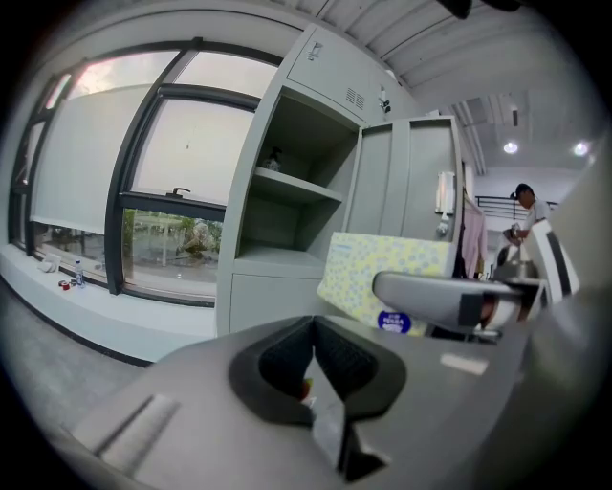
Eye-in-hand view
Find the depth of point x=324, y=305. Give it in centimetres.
Around 36.4 centimetres.
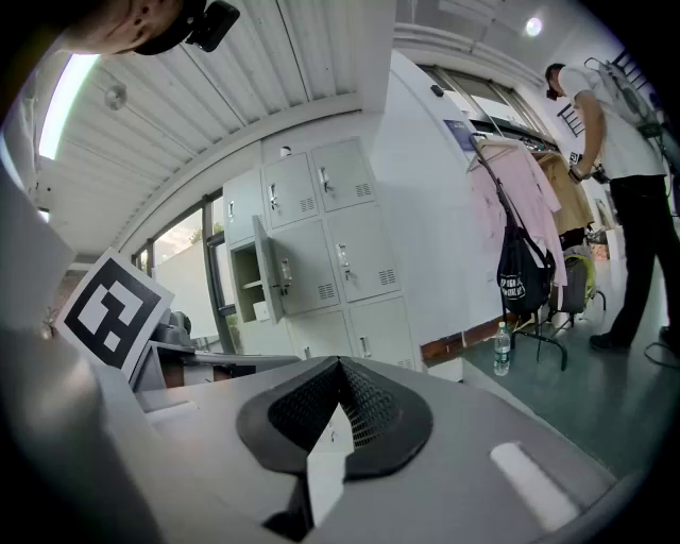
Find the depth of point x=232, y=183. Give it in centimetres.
Around 82.0 centimetres.
